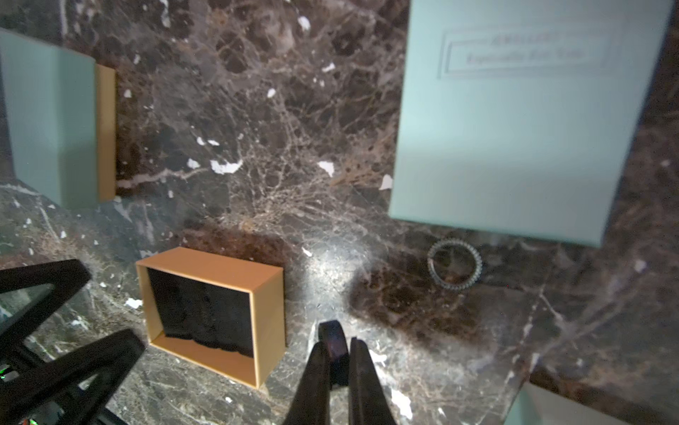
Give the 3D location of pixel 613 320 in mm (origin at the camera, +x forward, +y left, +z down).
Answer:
(81, -95, 33)

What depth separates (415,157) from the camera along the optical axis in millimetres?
66

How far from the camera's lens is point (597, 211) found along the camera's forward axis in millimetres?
55

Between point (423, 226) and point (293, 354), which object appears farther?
point (293, 354)

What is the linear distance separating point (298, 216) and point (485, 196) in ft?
0.260

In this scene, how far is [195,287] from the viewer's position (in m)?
0.126

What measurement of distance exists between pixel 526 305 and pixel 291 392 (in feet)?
0.426

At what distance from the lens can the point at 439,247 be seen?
0.313 ft

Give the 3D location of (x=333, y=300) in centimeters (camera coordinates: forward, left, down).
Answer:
(11.9, 0.1, 3.8)

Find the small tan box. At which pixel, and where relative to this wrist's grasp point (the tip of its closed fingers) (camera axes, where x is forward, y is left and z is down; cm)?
[266, 331], offset (1.8, 3.4, 0.0)

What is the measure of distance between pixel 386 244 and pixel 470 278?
3.4cm

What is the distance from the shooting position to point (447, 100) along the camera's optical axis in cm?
6.1

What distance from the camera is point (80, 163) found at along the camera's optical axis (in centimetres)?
13.9

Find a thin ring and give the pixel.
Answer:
[455,264]

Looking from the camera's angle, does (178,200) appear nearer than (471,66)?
No

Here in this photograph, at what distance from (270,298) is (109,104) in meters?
0.148

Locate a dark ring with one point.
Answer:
(330,333)

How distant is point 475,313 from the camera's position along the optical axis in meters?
0.096

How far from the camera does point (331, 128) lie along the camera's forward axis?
4.03 inches

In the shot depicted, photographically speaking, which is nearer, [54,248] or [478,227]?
[478,227]
